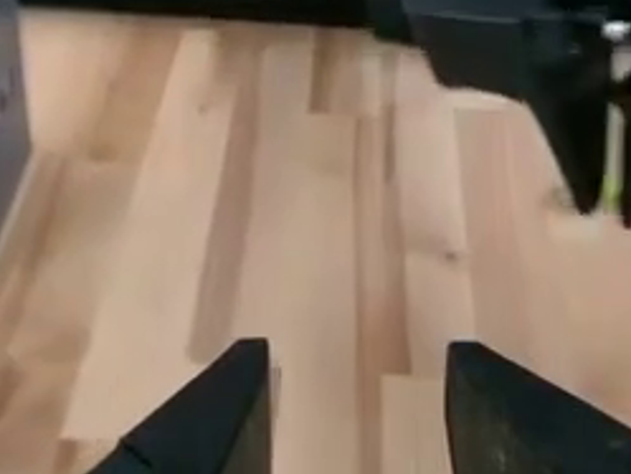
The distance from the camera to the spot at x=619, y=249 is 17 inches.
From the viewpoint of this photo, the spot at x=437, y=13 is 9 inches away.
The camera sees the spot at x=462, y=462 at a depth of 4 inches.
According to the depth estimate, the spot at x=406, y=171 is 18 inches from the camera.
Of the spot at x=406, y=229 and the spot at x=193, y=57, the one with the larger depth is the spot at x=193, y=57.
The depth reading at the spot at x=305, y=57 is 21 inches.
